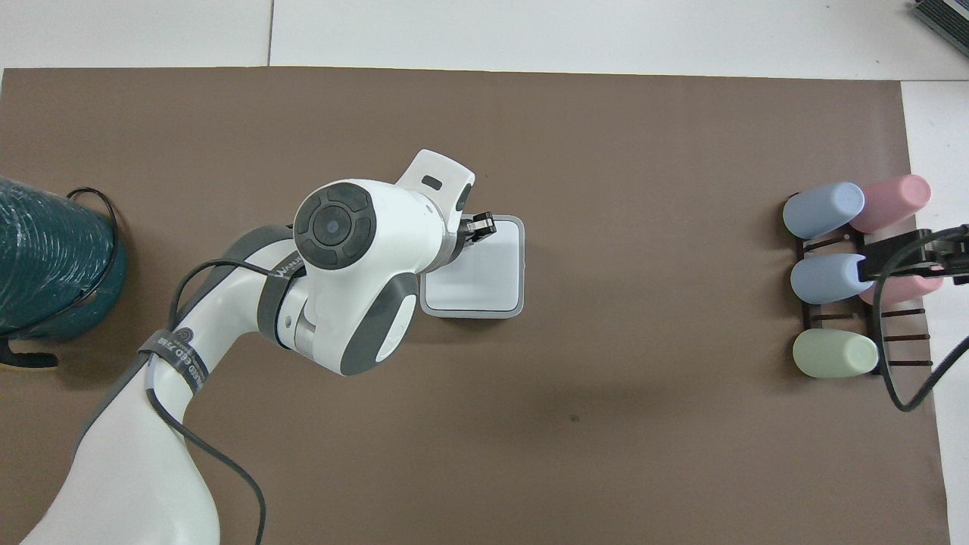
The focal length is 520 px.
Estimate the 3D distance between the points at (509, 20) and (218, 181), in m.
0.59
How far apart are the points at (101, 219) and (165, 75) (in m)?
0.28
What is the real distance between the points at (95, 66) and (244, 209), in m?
0.39
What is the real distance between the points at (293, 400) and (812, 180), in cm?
96.0
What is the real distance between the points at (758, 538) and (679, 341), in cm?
33.0
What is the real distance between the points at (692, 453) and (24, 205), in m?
1.05
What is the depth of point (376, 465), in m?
0.84
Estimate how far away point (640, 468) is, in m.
0.85
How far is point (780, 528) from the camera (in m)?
0.83
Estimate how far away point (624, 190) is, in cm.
90.1
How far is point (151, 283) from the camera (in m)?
0.87
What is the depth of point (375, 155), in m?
0.91
